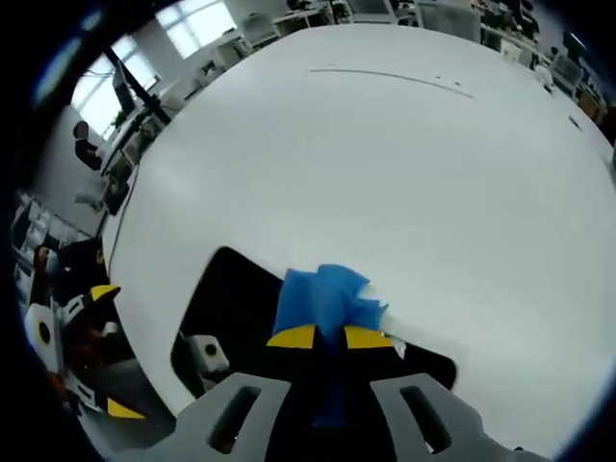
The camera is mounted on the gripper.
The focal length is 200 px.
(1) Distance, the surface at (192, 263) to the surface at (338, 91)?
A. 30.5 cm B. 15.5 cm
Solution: A. 30.5 cm
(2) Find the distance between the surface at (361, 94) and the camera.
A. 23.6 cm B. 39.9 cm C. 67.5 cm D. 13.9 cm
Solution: A. 23.6 cm
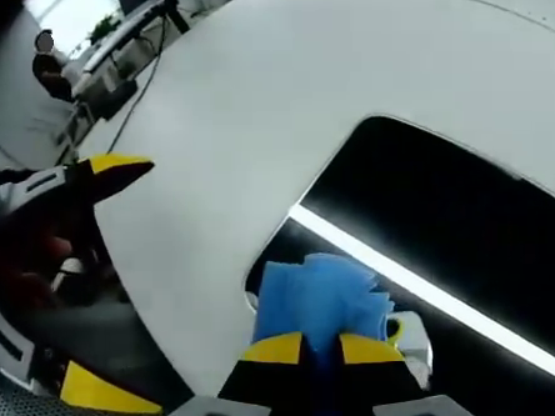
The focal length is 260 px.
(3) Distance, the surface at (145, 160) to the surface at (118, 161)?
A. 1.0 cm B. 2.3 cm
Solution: B. 2.3 cm
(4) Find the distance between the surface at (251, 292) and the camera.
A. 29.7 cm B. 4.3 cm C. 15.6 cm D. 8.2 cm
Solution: C. 15.6 cm
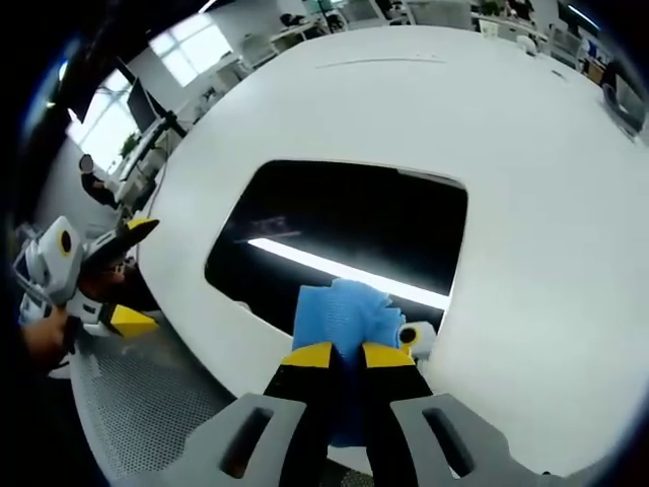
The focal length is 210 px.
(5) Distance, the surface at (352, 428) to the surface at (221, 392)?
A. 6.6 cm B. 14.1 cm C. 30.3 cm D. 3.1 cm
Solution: B. 14.1 cm
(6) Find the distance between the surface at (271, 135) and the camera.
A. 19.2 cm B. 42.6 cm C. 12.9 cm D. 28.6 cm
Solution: D. 28.6 cm
